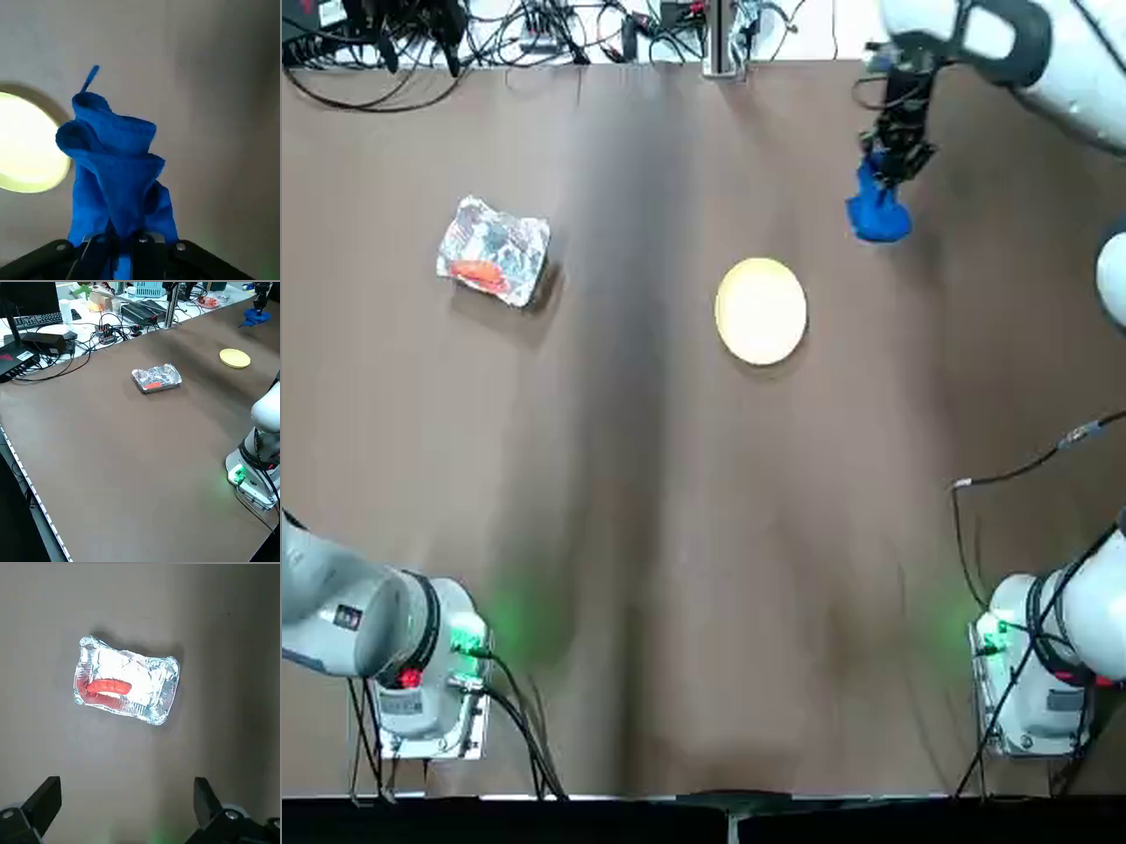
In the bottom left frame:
Lining up the fingers on the crinkled aluminum foil pan located at (157,689) means moving them 39 mm right and 44 mm up.
The red-orange sausage located at (106,688) is located 394 mm from the end effector's fingertips.
The forward offset of the crinkled aluminum foil pan located at (157,689) from the gripper's fingertips along the gripper's axis is 372 mm.
